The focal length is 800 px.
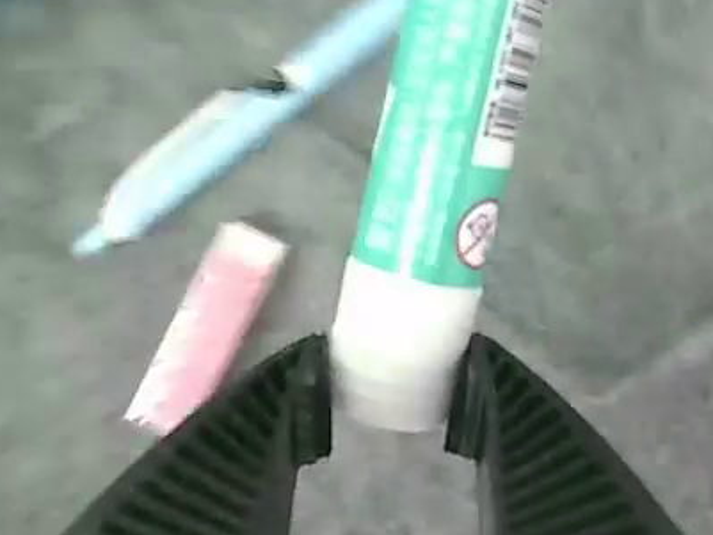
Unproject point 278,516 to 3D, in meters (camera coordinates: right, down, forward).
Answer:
(-0.009, 0.031, 0.101)

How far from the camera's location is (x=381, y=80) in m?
0.223

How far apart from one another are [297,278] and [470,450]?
4.54 inches

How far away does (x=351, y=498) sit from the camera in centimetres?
23.7

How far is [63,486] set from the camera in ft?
0.773

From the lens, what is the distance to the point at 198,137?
0.726 feet

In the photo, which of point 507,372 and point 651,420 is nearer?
point 507,372

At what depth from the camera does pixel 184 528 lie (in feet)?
0.303

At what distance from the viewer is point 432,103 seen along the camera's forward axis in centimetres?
12.0

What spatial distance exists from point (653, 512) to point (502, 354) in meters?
0.040

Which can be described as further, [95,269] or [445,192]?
[95,269]

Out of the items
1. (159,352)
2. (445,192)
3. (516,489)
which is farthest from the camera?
(159,352)

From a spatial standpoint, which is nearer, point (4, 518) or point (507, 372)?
point (507, 372)

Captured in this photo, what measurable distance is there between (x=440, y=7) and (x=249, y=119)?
110 mm

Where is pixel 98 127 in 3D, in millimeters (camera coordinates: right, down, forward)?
(-69, -38, 223)

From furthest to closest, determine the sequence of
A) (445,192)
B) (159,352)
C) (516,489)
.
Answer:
(159,352) > (445,192) > (516,489)

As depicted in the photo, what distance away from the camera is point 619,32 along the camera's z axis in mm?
222

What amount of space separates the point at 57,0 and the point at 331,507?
15.9 centimetres

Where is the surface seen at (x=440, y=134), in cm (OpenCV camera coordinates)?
(1.3, -2.0, 12.0)

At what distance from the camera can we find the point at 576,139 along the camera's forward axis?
0.225 metres

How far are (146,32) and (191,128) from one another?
0.028 m

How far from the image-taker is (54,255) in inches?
8.97

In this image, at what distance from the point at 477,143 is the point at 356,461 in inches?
5.48
